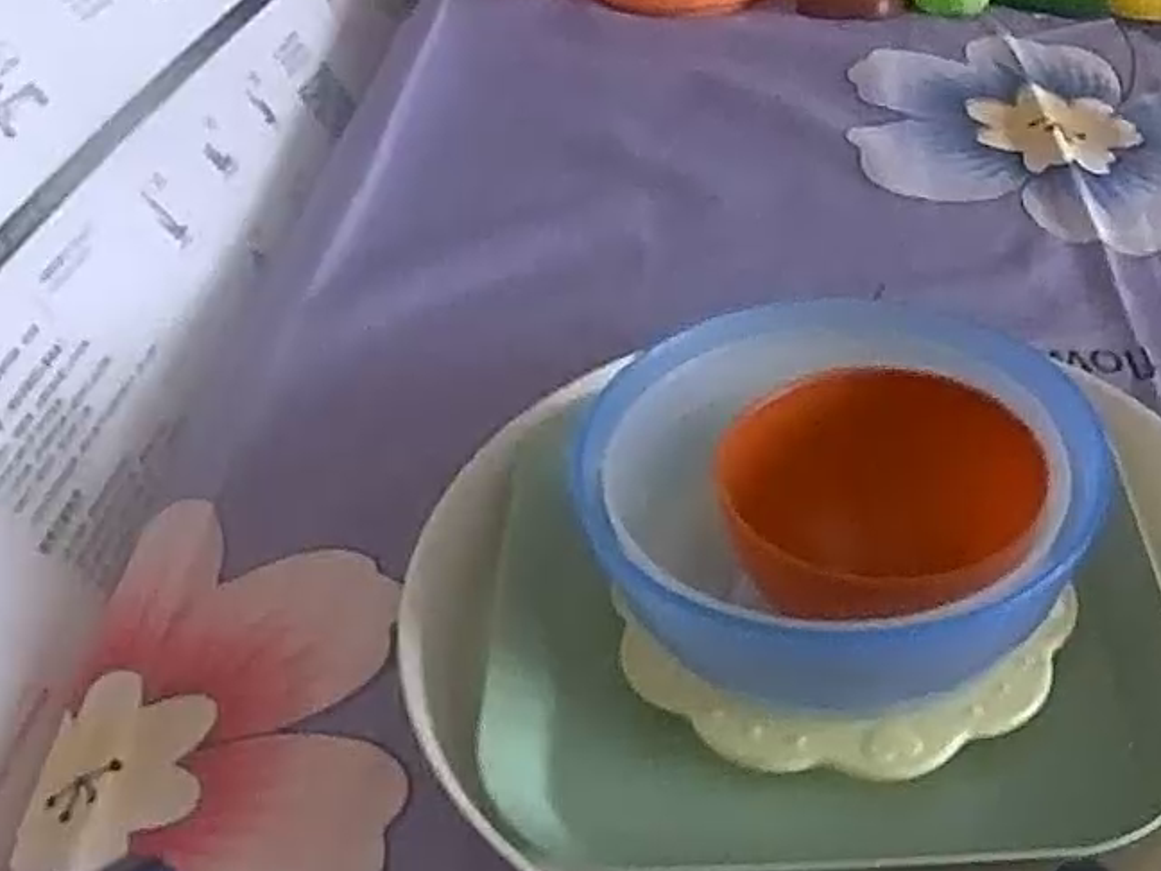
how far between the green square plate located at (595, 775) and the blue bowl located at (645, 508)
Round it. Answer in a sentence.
The distance from the green square plate located at (595, 775) to the blue bowl located at (645, 508) is 5 centimeters.
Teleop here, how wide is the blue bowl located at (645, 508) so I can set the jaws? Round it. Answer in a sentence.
The true width of the blue bowl located at (645, 508) is 10 centimeters.
